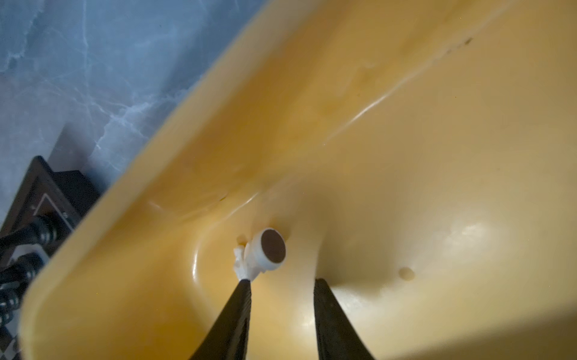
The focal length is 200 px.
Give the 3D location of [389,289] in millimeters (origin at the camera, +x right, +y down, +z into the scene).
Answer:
(49, 48, 91)

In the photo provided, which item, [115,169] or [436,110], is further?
[115,169]

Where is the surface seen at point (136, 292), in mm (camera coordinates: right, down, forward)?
(-65, 49, 91)

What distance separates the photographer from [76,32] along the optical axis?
0.12 metres

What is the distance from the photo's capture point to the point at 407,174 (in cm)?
8.1

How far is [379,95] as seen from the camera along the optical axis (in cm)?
7.7

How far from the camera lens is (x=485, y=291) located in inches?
3.18

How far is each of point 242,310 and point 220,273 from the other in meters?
0.04

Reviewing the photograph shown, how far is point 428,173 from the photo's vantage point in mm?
79

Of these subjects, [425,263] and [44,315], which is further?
[425,263]

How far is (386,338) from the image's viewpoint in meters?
0.10

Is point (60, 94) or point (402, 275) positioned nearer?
point (402, 275)

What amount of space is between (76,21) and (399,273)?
0.21 meters

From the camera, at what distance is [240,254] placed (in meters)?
0.11

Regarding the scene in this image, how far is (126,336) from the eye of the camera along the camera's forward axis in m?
0.09

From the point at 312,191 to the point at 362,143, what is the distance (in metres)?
0.03

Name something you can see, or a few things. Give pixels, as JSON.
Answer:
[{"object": "yellow tray", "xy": [218, 124]}]

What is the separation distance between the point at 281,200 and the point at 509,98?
0.09m
